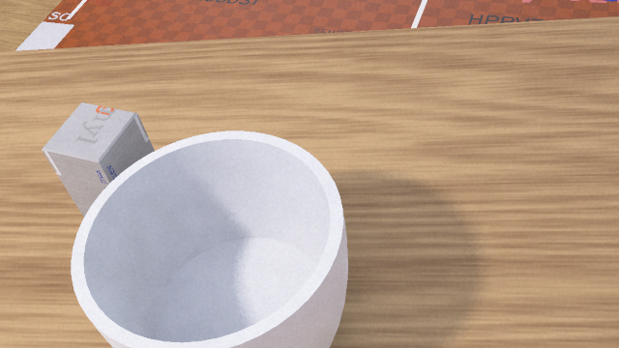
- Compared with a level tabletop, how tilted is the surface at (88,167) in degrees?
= 90
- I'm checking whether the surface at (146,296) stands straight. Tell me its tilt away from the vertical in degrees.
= 15
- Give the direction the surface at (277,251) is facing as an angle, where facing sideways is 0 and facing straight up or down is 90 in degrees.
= 90
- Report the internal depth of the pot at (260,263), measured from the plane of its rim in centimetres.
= 6.1
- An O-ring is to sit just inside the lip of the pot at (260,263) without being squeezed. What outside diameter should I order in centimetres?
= 9.7
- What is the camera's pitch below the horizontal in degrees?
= 47
